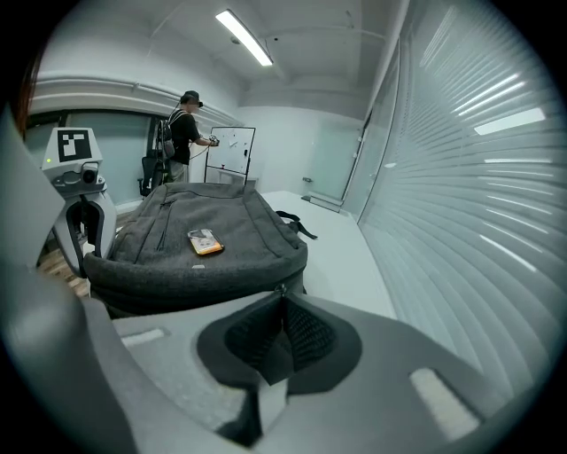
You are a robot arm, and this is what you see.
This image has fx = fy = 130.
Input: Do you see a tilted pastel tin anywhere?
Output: No
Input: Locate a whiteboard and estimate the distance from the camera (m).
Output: <232, 150>, 2.52 metres
